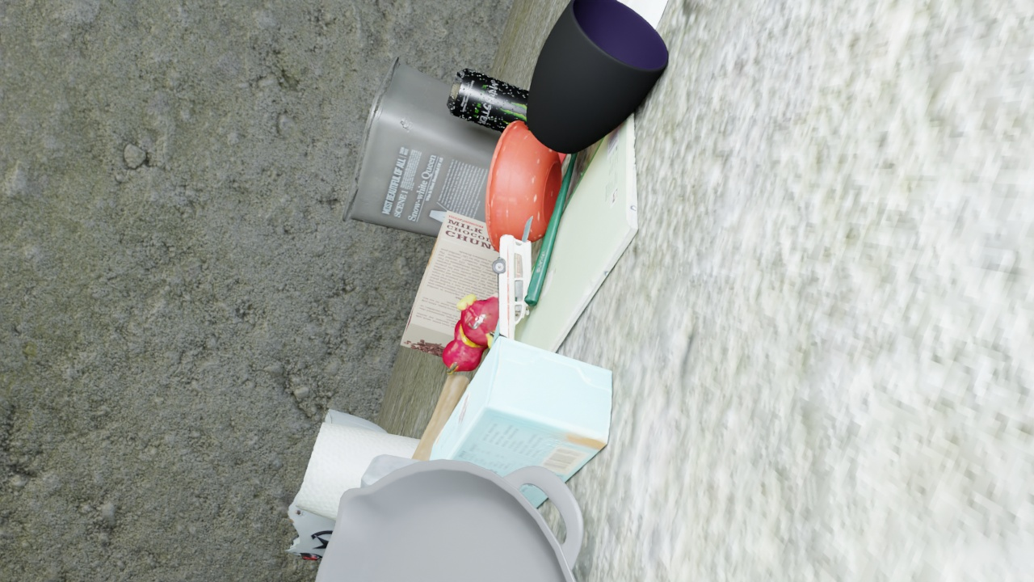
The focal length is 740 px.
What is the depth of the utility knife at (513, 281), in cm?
72.9
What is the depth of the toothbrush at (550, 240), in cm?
67.9
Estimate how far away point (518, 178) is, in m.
0.70
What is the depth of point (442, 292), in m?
0.94
